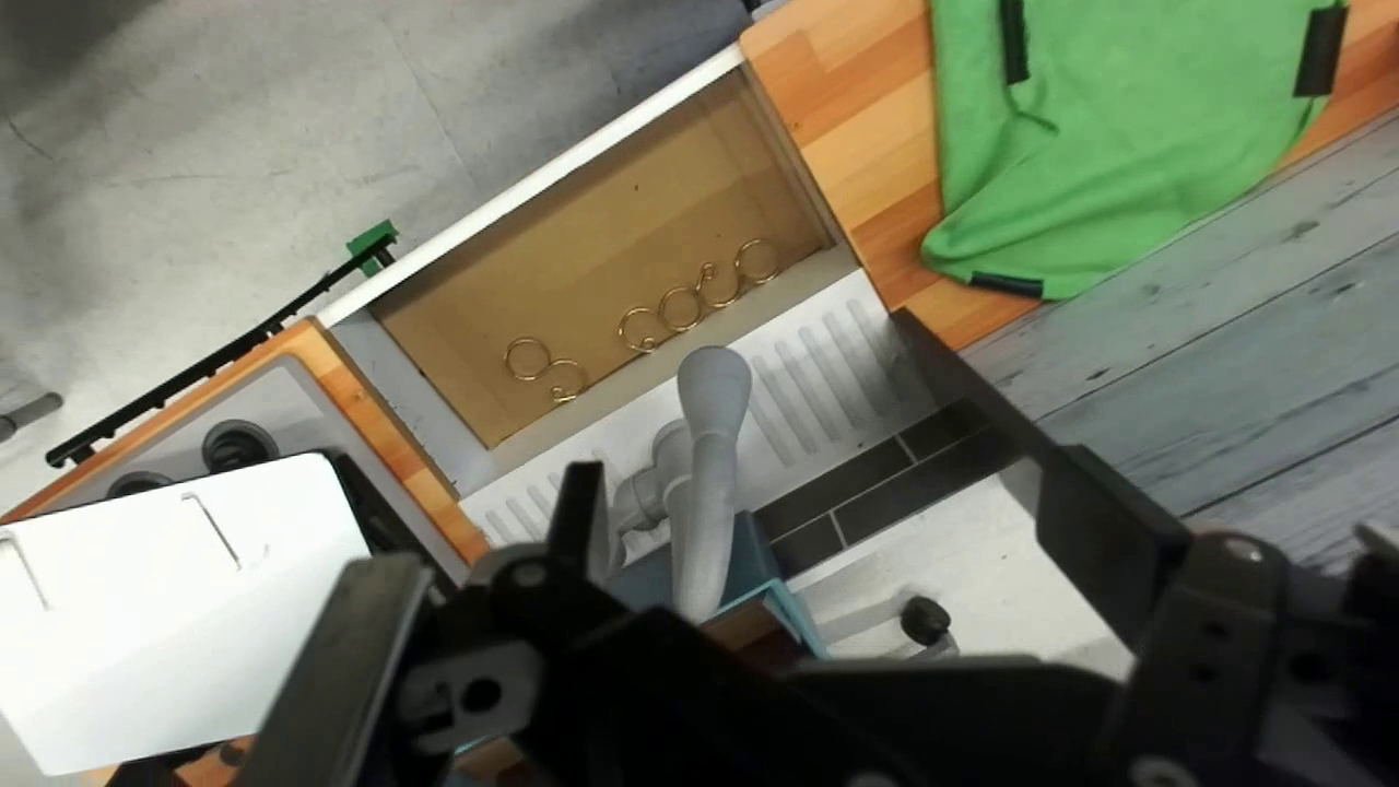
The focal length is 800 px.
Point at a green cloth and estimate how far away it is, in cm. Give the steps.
Pixel: (1105, 151)
Endpoints: (940, 149), (1288, 149)
Span in the image = 1288 - 940 = 348 px
True span ≈ 21.0 cm
Distance from the camera = focal length * true span / span in the image = 800 * 21.0 / 348 = 48.3 cm
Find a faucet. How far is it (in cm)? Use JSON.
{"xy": [716, 397], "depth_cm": 35.8}
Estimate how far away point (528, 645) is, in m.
0.106
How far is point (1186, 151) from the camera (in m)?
0.483
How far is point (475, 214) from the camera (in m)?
0.522
